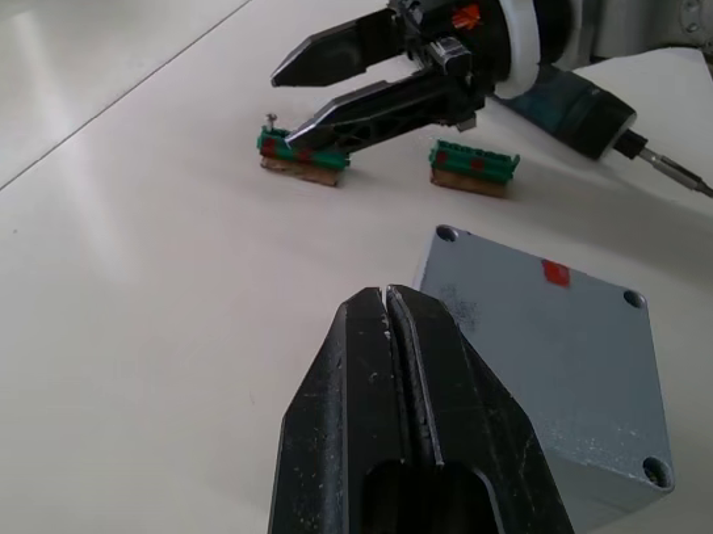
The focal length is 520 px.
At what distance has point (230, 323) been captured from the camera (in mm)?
207

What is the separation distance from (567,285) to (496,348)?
0.043 metres

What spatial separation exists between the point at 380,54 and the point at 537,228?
12.8cm

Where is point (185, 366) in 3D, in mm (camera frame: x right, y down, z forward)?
(-63, 37, 190)

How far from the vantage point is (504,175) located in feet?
0.971

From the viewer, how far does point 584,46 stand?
25.8 centimetres

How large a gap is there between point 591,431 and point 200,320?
0.465 ft

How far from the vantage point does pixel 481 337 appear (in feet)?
0.515

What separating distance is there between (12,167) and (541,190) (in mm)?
284

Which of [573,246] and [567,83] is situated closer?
[573,246]

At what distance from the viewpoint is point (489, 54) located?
9.48 inches

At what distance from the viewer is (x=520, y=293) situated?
17.3 centimetres

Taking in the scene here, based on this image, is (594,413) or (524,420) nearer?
(524,420)

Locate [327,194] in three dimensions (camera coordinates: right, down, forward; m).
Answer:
(-0.015, -0.037, 0.269)

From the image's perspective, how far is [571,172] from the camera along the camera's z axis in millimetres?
333

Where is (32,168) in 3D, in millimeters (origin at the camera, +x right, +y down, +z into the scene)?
(-156, -47, 242)

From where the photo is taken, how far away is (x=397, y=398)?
67 millimetres

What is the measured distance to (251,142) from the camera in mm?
286

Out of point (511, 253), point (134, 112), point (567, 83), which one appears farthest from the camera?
point (567, 83)

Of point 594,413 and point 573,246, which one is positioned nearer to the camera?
point 594,413

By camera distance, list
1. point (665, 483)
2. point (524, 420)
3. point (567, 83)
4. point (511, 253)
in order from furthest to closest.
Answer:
point (567, 83)
point (511, 253)
point (665, 483)
point (524, 420)

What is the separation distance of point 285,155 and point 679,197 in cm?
25.2

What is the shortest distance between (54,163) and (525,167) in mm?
265
